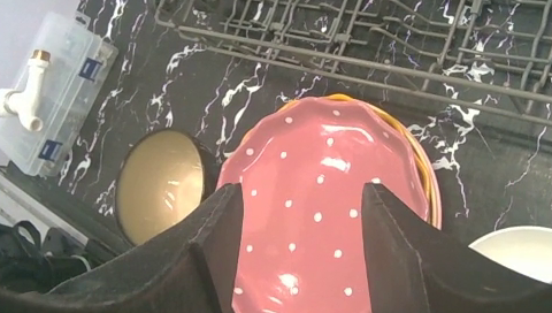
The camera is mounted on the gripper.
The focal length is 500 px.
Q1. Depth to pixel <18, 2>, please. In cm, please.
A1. 75.4

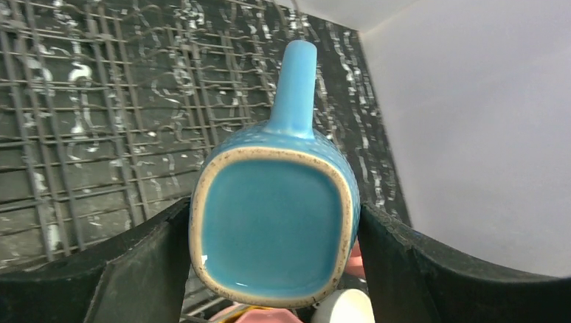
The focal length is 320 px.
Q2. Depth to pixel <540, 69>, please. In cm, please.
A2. 62.0

